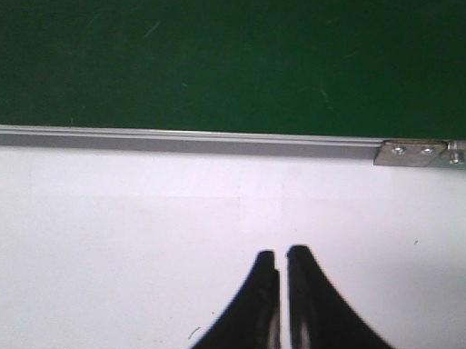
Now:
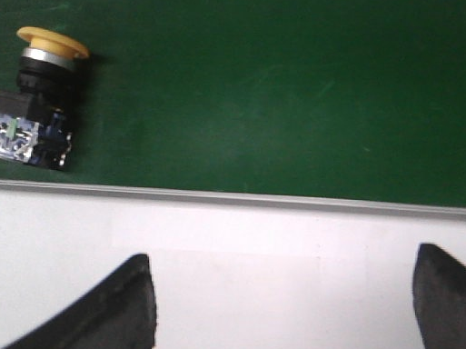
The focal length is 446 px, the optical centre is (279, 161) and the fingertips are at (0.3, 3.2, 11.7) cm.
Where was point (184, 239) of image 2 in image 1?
[107, 185]
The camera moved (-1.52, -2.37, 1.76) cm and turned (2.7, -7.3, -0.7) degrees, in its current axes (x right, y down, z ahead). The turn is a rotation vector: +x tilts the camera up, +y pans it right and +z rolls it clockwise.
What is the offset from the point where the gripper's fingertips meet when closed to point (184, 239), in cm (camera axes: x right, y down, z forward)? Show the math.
In image 1: (107, 185)
Lens distortion: small
Without the rotation = (107, 185) rotated by (-2.7, 7.3, 0.7) degrees = (169, 203)
Parallax in y = 203 - 239 = -36 px
Pixels from centre = 203 - 161 = 42 px
Depth = (focal length * move down - pixels from centre * move ahead) / parallax = (446 * (-2.37) - 42 * 1.76) / (-36) = (-1057.02 - 73.92) / (-36) = -1130.94 / (-36) = 31.4 cm
Right of the camera = (x - centre x) * depth / focal length = (184 - 279) * 31.4 / 446 = -6.7 cm
Down from the camera = (y - centre y) * depth / focal length = (239 - 161) * 31.4 / 446 = 5.5 cm
Offset = (right, down, depth) - fingertips = (-6.7, 5.5, 31.4) - (0.3, 3.2, 11.7) = (-7.0, 2.3, 19.7) cm
Between the fingers? no
